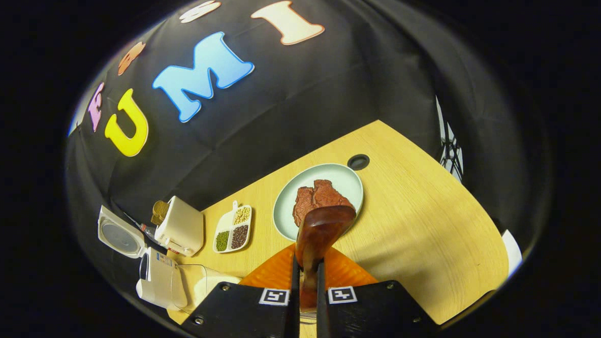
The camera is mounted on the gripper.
the wooden spoon at (318, 234) vs pixel (432, 214) closest ... wooden spoon at (318, 234)
pixel (217, 91) vs pixel (218, 240) closest ... pixel (218, 240)
pixel (316, 143) vs pixel (419, 236) closest ... pixel (419, 236)
pixel (335, 224) vs pixel (316, 166) closest ... pixel (335, 224)
